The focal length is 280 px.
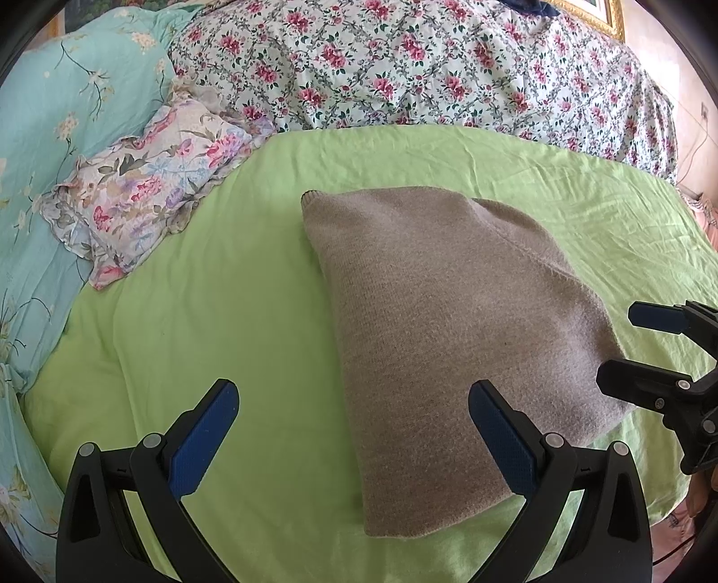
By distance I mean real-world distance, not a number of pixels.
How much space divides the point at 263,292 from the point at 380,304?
15.5 cm

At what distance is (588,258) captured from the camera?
300 mm

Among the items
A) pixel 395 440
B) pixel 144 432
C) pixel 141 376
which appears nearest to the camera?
pixel 395 440

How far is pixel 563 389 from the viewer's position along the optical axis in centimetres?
15.5

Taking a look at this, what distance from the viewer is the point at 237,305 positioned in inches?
11.37

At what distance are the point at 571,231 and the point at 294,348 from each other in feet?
1.453

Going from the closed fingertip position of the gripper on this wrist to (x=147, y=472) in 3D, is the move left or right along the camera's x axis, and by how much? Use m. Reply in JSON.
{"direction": "left", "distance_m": 0.052}

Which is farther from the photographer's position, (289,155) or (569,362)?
(289,155)

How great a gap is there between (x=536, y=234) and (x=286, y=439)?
0.319m

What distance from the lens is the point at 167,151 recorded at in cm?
38.6

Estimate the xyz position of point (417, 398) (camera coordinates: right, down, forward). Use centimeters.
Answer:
(3.8, 5.9, 15.8)

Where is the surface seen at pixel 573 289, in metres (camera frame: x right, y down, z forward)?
(0.199, -0.011, 0.194)

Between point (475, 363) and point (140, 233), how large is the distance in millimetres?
520

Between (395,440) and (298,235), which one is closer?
(395,440)

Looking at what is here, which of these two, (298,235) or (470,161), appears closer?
(298,235)

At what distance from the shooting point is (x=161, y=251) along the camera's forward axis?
1.227 ft

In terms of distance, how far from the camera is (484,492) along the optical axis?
0.413 feet

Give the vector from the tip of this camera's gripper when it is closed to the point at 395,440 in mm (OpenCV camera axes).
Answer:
(24, 47, 18)

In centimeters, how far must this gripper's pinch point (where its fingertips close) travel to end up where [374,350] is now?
5.1

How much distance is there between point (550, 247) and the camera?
235mm

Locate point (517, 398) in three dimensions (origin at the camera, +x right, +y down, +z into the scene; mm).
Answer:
(109, 65, 155)

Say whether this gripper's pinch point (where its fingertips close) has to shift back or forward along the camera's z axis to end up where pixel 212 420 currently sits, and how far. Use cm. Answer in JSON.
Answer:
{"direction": "back", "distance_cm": 5.1}

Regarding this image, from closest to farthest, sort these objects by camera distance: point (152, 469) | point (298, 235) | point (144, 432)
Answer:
point (152, 469)
point (144, 432)
point (298, 235)

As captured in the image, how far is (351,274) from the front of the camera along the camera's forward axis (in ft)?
0.719

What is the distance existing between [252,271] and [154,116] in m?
0.484

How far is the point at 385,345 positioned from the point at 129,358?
30.6 cm

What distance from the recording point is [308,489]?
0.172 metres
